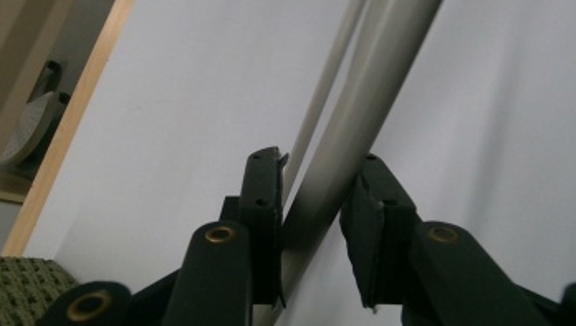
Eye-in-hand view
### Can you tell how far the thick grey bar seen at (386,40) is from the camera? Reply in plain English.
72 millimetres or so.

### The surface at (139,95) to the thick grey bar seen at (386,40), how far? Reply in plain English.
Around 329 millimetres.

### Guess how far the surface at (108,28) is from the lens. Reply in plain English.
The depth is 462 millimetres.

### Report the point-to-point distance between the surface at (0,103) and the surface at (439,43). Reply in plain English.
Best guess: 1414 millimetres.

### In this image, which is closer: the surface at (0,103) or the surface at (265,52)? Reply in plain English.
The closer one is the surface at (265,52).

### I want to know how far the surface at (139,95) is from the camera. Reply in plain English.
That's 352 millimetres.

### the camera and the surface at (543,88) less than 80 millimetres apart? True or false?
False

